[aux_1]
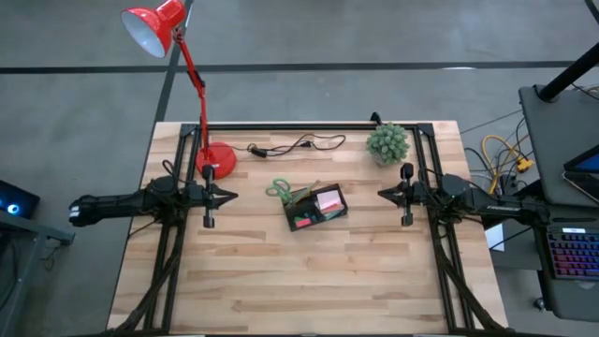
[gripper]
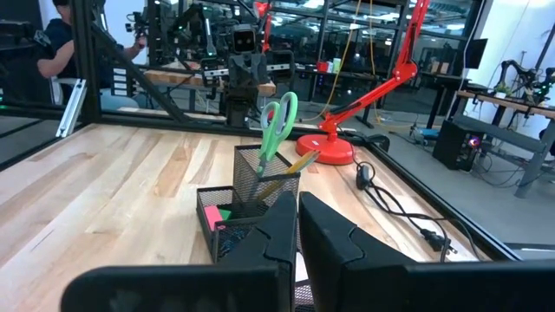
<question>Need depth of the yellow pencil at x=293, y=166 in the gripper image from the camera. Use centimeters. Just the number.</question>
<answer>31.5</answer>
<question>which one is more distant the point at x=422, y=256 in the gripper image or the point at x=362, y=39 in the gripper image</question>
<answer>point at x=362, y=39 in the gripper image</answer>
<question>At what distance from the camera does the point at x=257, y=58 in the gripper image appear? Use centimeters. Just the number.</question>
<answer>55.2</answer>
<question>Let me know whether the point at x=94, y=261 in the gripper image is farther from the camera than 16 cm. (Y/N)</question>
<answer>Y</answer>
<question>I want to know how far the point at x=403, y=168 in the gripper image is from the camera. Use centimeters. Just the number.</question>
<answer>63.8</answer>
